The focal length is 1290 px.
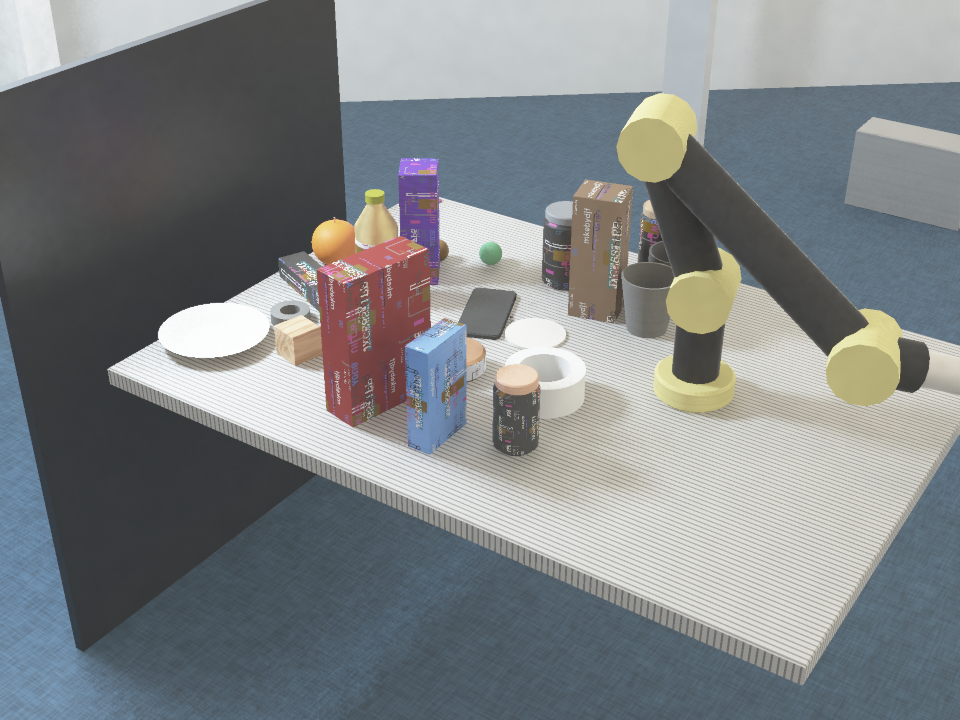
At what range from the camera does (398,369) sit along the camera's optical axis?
1.803 m

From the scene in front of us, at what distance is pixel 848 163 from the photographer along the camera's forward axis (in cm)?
432.6

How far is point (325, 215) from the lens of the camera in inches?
101.17

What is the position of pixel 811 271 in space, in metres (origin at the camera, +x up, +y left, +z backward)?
(0.111, -0.417, -1.619)

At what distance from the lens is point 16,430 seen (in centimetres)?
295.8

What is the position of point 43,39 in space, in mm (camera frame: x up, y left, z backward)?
(906, 1234, -3638)

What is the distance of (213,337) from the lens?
1.986 meters

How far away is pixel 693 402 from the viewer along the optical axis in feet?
5.926

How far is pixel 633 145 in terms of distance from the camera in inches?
65.12

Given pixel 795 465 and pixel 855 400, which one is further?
pixel 795 465

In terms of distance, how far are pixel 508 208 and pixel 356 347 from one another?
2.340 metres

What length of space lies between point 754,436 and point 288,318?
0.737 meters

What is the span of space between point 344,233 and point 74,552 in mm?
738

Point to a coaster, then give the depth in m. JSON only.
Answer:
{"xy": [535, 333], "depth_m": 2.000}

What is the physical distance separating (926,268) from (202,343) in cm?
241.4

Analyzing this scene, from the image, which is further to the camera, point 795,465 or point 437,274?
point 437,274

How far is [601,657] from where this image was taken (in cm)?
234.4

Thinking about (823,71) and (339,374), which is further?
(823,71)

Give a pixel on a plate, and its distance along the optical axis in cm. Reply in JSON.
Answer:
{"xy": [213, 330], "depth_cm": 200.4}
